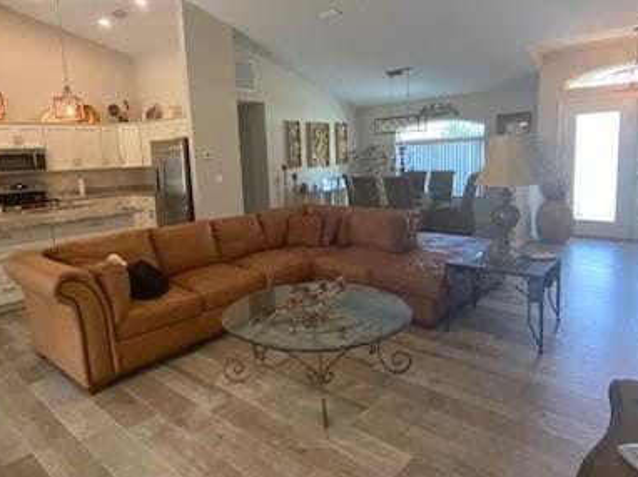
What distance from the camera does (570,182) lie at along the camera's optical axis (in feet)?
22.6

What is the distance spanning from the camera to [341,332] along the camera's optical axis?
8.65 ft

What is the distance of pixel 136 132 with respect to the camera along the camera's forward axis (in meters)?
7.60

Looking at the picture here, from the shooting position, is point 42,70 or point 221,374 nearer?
point 221,374

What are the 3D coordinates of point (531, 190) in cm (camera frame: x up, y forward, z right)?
(72, 686, 312)

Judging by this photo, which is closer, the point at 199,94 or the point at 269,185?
the point at 199,94

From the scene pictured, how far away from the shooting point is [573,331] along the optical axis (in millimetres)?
3677

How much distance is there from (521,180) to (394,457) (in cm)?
217

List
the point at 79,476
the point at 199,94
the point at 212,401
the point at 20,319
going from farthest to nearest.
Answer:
the point at 199,94 → the point at 20,319 → the point at 212,401 → the point at 79,476

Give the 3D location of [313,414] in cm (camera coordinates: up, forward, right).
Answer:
(-98, 265, -4)

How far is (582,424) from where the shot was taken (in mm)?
2499

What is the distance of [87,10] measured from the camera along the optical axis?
6.24m

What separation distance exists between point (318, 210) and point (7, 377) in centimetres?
306

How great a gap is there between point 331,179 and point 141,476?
7807 millimetres

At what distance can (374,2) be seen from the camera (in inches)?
211

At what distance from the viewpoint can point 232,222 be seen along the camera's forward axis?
4531 mm

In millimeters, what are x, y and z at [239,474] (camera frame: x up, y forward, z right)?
(-1096, 2204, -375)

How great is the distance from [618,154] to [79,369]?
7016 mm

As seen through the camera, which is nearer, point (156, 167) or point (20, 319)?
point (20, 319)

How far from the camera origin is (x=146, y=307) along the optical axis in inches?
126

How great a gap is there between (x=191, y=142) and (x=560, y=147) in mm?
5337

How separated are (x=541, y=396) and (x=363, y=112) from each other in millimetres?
8417

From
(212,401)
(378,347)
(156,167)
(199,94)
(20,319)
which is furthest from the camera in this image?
(156,167)
